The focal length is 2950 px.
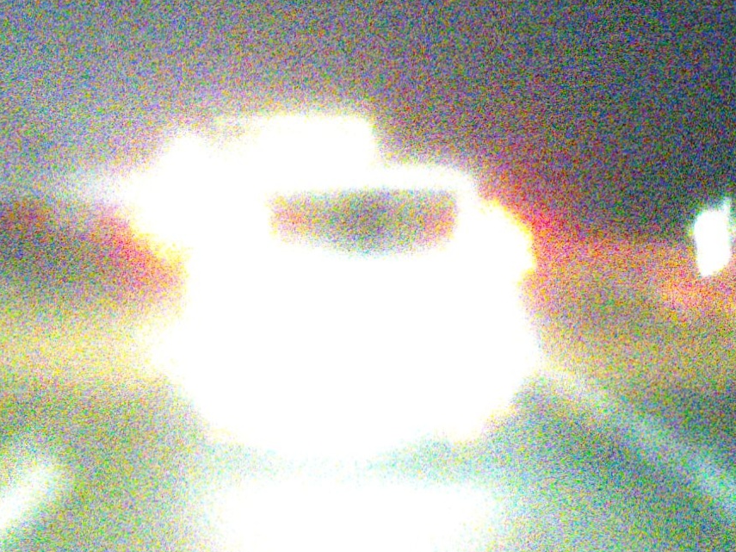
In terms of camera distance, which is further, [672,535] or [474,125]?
[474,125]

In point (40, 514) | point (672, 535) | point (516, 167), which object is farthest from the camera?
point (516, 167)

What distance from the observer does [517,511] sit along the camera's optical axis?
1569 cm

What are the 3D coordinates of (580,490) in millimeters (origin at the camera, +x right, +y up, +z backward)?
(1139, -1145, -15893)

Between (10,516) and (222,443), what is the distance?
1.48m

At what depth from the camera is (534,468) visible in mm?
15752

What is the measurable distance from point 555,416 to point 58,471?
310 centimetres

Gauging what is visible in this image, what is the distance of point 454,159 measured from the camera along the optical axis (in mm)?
15999

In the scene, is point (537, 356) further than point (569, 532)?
Yes

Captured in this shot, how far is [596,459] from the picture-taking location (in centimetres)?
1566

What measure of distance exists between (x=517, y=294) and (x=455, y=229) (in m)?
0.50

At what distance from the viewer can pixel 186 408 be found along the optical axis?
15.8 metres

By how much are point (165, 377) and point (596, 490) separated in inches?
94.0

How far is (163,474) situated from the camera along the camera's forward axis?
1588cm

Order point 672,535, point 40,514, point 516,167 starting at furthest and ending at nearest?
point 516,167, point 40,514, point 672,535

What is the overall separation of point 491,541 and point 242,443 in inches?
56.4

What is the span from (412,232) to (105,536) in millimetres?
2873

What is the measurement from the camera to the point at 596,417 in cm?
1574

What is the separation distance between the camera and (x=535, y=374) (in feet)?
52.4

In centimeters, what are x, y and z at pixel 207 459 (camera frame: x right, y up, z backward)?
(-86, -97, -1573)

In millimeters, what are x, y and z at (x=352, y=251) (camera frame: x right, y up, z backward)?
(-85, 127, -15774)

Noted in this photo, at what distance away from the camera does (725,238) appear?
134 ft
